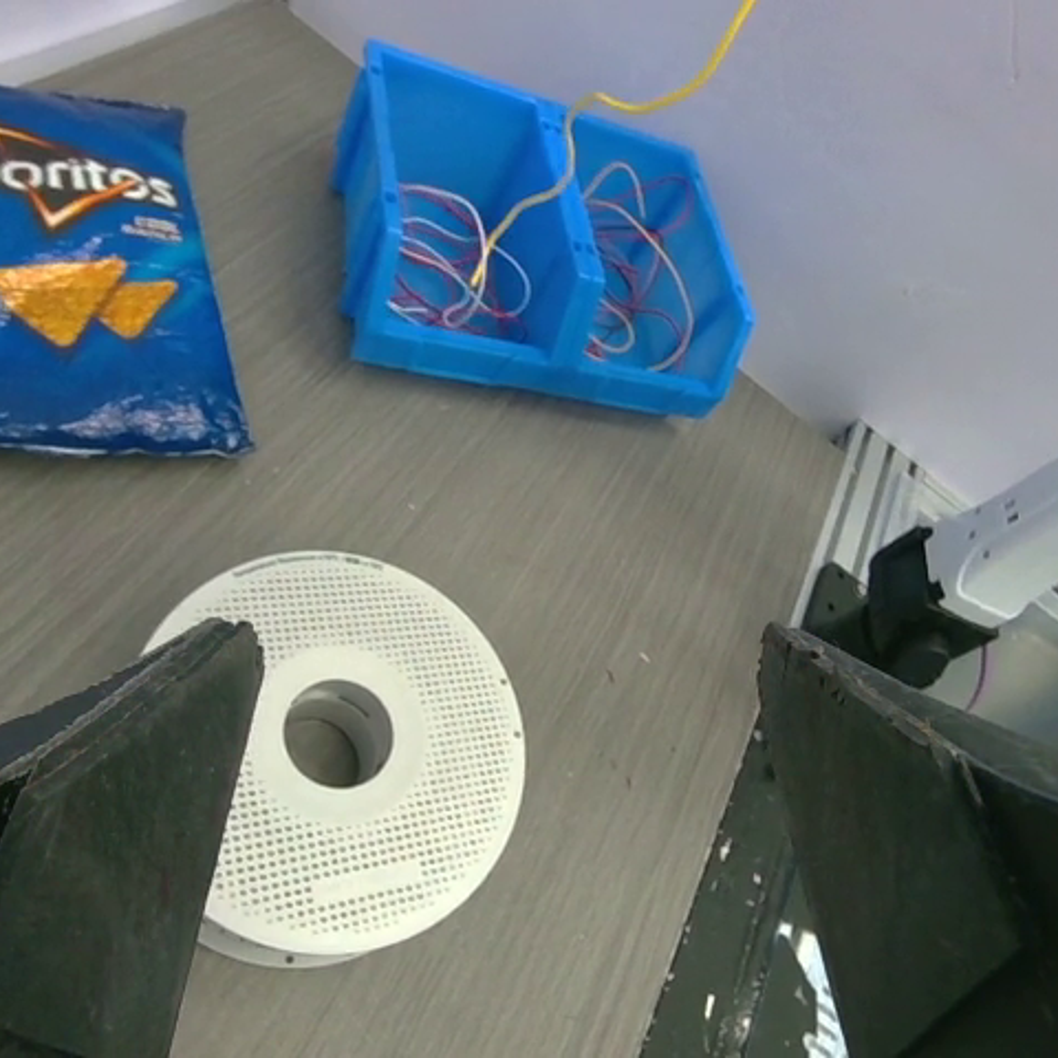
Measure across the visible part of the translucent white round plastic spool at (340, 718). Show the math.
Real size ~ 19.6 cm
Endpoints: (311, 554), (381, 946)
Apparent size = sqrt((381 - 311)**2 + (946 - 554)**2) = 398 px
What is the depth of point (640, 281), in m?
0.794
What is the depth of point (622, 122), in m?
0.795
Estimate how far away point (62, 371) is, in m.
0.492
